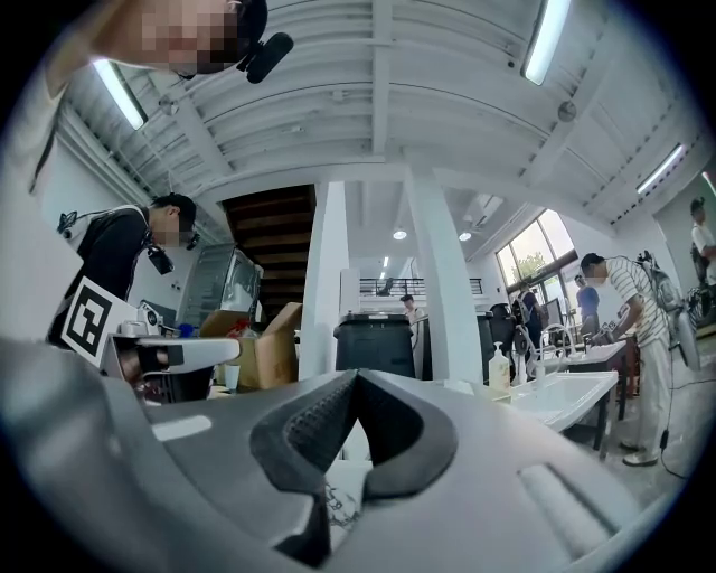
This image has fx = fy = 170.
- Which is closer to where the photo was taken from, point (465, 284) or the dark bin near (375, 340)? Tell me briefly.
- Point (465, 284) is nearer the lens.
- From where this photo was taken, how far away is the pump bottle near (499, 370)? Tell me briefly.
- Approximately 0.640 metres.
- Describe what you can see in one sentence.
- Beyond my gripper's dark jaws is a bright white workshop-like room where several people stand around, some working at tables, with a cardboard box, a dark bin and a staircase in the background.
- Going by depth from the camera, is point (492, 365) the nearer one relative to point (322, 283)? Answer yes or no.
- yes
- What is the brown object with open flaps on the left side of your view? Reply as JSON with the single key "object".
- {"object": "cardboard box"}
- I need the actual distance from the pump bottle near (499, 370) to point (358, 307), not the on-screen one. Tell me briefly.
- They're about 1.788 metres apart.
